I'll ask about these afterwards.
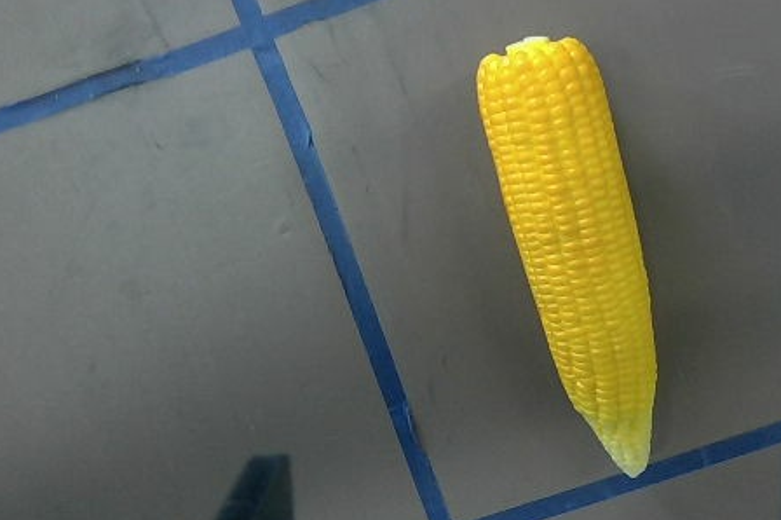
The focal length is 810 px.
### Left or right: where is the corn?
right

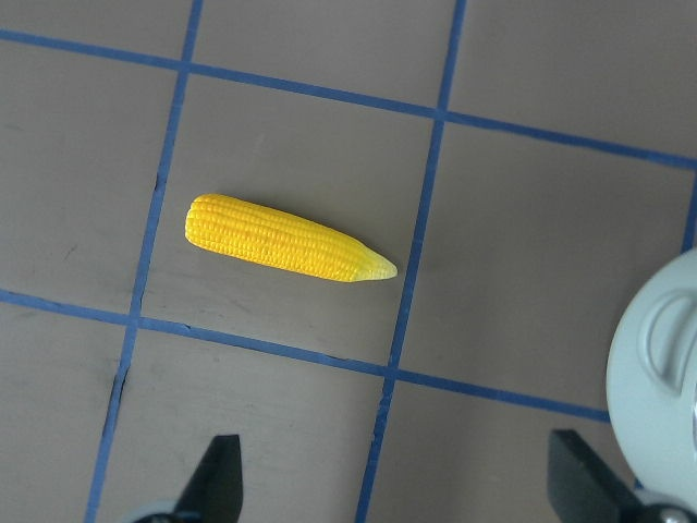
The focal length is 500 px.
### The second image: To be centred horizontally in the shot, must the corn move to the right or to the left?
right

